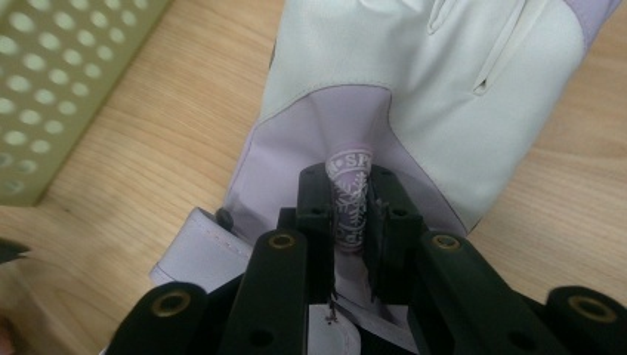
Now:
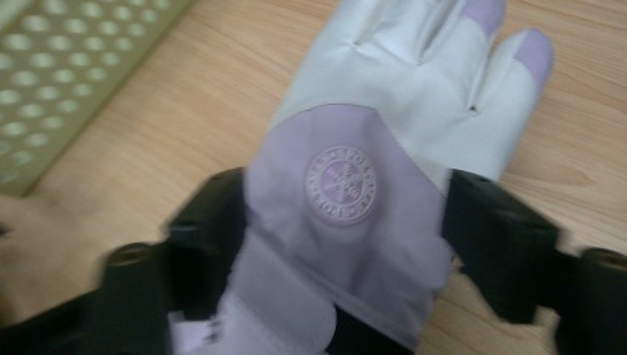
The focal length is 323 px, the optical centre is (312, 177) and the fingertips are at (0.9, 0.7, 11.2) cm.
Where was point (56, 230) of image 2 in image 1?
[73, 237]
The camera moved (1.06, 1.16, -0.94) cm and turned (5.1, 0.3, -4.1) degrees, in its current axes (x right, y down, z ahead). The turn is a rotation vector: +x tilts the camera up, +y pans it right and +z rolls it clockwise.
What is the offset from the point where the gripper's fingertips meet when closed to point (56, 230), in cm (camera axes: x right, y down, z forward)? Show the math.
In image 1: (73, 237)
Lens distortion: small
With the camera's turn undone = (73, 237) rotated by (-5.1, -0.3, 4.1) degrees = (61, 250)
Disparity in y = 250 - 230 = 20 px
Pixels from centre = 250 - 177 = 73 px
Depth = (focal length * move down - pixels from centre * move ahead) / disparity = (323 * 1.16 - 73 * (-0.94)) / 20 = (374.68 - (-68.62)) / 20 = 443.3 / 20 = 22.2 cm
Right of the camera: about -17.8 cm
Down from the camera: about 3.7 cm
From the fingertips = (right, down, depth) - fingertips = (-17.8, 3.7, 22.2) - (0.9, 0.7, 11.2) = (-18.7, 3.0, 11.0) cm
Is that point where the fingertips would close? no
